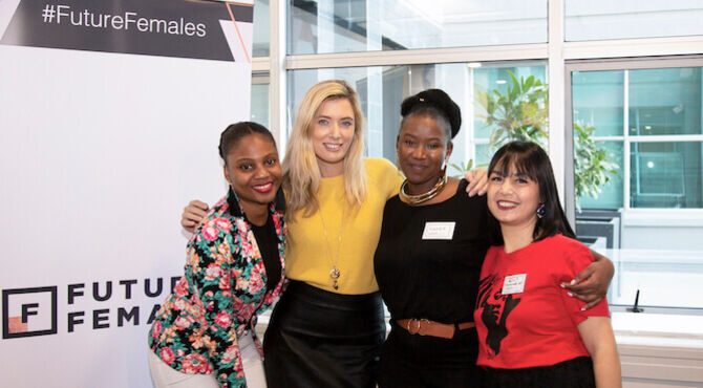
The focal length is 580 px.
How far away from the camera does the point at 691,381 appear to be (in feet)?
10.5

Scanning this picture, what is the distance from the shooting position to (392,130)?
4039 millimetres

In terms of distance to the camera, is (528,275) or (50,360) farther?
(50,360)

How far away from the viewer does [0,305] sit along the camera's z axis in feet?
7.60

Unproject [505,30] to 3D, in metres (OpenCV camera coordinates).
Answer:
(0.99, -1.05, 3.72)

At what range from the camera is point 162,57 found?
2594 mm

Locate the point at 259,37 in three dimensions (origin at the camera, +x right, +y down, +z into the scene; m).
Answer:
(-0.66, -1.13, 4.16)

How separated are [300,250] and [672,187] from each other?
2633 mm

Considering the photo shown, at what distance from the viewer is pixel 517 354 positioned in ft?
5.32

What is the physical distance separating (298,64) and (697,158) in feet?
8.70

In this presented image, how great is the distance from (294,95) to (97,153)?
76.7 inches

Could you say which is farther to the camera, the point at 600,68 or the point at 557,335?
the point at 600,68

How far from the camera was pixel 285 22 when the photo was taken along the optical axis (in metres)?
4.15

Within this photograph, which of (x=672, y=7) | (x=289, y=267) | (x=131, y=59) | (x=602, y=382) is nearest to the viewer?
(x=602, y=382)

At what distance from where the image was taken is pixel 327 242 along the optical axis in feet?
6.88

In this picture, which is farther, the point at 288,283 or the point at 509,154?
the point at 288,283

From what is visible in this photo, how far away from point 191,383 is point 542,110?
2.74 metres

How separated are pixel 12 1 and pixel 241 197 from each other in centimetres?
130

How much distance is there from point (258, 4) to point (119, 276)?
239 cm

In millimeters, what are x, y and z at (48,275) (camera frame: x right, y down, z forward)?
(-1250, 336, 2385)

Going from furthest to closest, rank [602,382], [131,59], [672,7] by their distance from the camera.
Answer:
1. [672,7]
2. [131,59]
3. [602,382]

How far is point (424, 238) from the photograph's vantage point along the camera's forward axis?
1897 mm

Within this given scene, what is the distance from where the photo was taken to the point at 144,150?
255 cm
